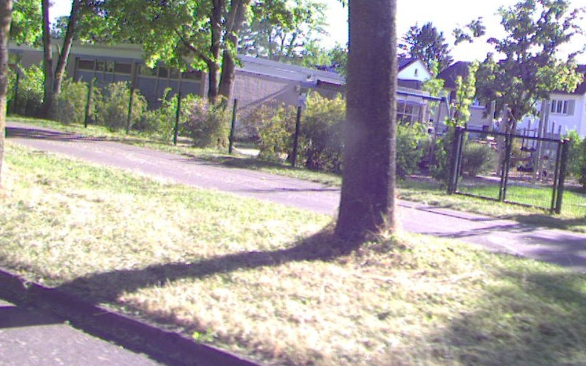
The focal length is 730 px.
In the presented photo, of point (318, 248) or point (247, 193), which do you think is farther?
point (247, 193)

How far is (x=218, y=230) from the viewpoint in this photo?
8.20 metres

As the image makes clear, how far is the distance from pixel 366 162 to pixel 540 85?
3813 centimetres

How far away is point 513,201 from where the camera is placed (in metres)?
15.7

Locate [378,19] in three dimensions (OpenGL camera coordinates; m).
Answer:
(0.85, 1.55, -7.13)

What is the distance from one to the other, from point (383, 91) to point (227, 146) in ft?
54.6

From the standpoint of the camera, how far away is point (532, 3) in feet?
128

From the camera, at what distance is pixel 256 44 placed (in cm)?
7347

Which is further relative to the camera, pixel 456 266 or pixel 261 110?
pixel 261 110

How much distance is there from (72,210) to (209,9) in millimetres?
17473

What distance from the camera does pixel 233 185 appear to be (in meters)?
14.0

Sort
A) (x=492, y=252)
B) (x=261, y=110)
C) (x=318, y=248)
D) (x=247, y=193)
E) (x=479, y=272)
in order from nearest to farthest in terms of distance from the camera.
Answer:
(x=479, y=272) < (x=318, y=248) < (x=492, y=252) < (x=247, y=193) < (x=261, y=110)

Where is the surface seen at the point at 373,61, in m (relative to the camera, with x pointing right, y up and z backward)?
(0.80, 1.16, -7.17)

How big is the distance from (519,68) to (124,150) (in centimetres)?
2986

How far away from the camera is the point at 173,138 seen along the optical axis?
2479 centimetres

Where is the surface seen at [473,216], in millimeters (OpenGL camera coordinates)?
(3165, -586, -12543)

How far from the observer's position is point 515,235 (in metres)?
10.6

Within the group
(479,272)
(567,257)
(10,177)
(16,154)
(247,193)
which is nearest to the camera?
(479,272)

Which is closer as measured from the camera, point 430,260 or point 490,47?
point 430,260

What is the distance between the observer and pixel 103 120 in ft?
90.4

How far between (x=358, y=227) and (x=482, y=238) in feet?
11.4

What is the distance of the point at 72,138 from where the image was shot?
850 inches

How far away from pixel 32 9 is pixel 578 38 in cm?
2674
